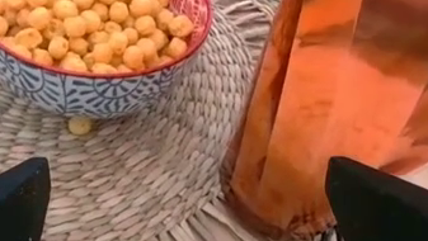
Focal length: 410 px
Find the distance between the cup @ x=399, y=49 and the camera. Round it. 12 centimetres
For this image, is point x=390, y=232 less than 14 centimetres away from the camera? yes
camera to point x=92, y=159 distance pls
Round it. 20 centimetres
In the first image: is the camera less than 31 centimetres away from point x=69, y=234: yes
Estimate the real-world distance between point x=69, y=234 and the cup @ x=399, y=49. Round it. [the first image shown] 15 centimetres
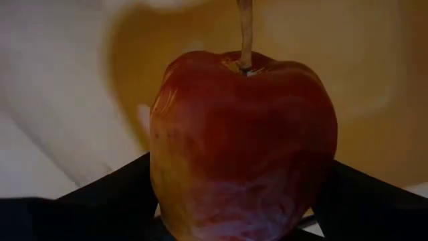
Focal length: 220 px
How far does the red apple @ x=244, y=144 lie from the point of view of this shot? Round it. 6 centimetres
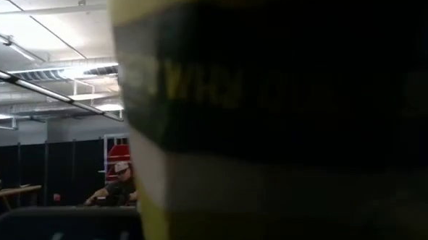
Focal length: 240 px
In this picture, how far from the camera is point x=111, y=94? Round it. 465 centimetres
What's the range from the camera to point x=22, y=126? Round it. 450 centimetres
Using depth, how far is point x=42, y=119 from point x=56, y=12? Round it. 276 centimetres
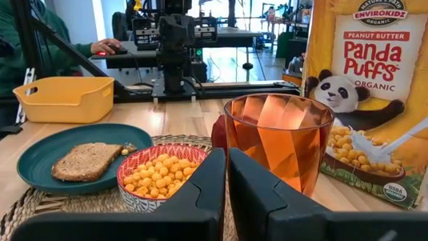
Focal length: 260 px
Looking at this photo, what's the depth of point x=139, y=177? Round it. 31 centimetres
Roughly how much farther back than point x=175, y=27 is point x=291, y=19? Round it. 448 centimetres
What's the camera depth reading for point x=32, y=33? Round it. 62 centimetres
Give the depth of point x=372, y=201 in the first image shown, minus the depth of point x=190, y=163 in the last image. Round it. -25 centimetres
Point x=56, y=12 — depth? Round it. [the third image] 274 centimetres
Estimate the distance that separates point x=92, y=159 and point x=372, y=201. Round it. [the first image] 14 centimetres
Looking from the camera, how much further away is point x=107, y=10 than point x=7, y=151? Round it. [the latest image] 436 centimetres
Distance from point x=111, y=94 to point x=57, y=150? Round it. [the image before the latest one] 141 centimetres
